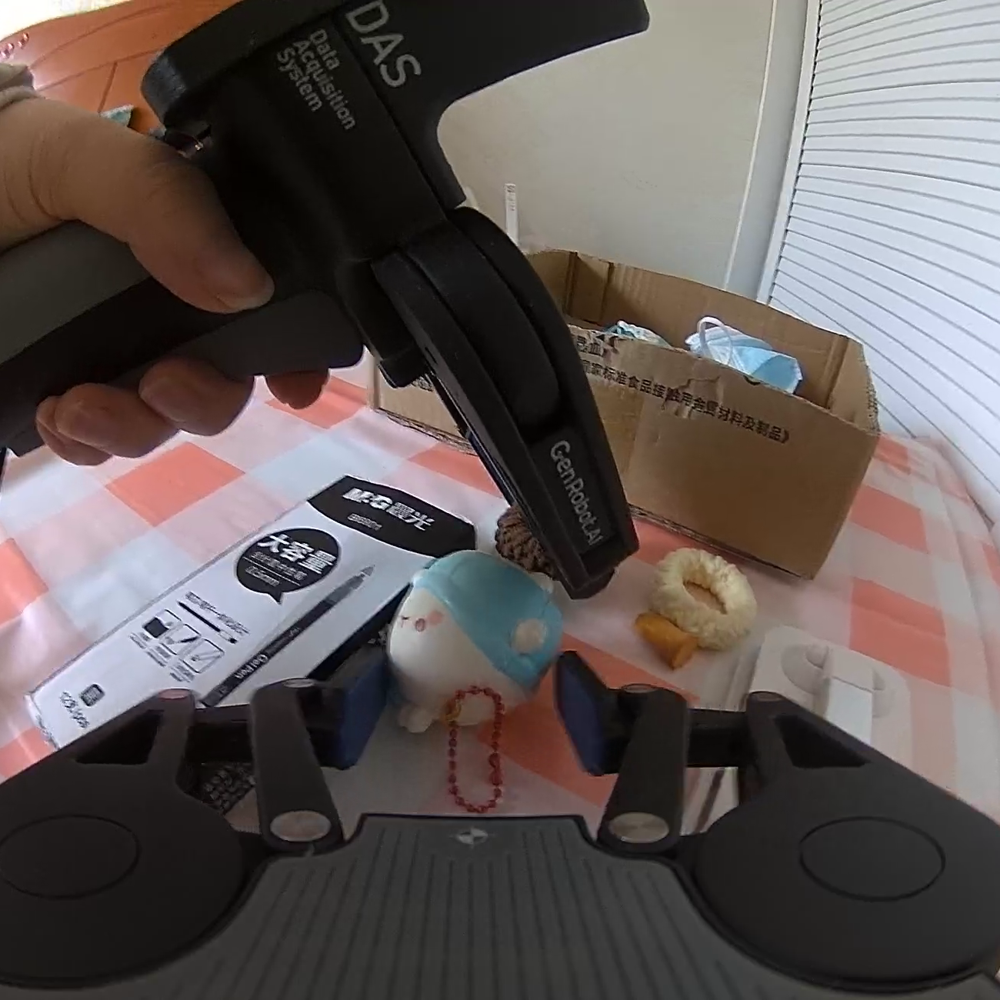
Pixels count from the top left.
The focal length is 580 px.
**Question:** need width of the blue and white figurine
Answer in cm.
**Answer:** The blue and white figurine: about 4.2 cm.

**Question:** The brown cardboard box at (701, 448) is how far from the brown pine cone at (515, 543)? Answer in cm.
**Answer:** Close to 9.1 cm.

